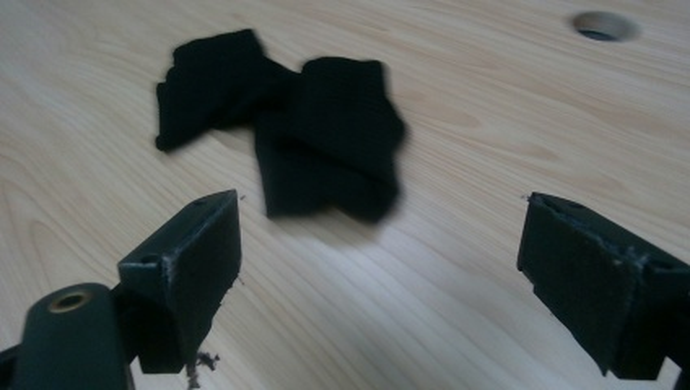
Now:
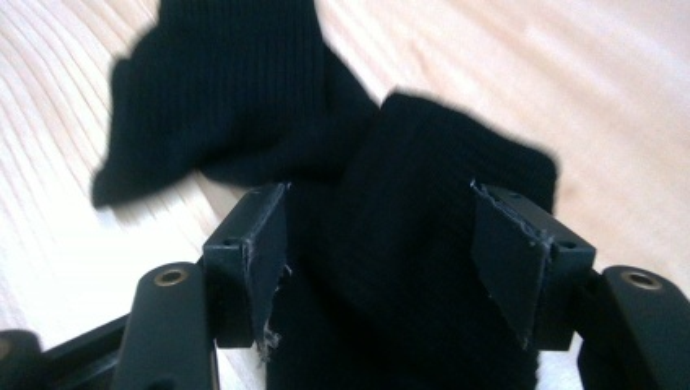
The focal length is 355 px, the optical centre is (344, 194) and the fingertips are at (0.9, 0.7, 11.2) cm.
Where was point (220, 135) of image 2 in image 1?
[218, 103]
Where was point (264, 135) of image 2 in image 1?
[240, 95]
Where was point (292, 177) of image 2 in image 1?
[258, 108]
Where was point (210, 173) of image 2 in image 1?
[218, 125]
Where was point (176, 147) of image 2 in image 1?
[196, 115]
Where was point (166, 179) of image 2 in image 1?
[194, 131]
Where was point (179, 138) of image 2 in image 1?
[198, 111]
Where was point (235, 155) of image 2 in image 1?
[227, 110]
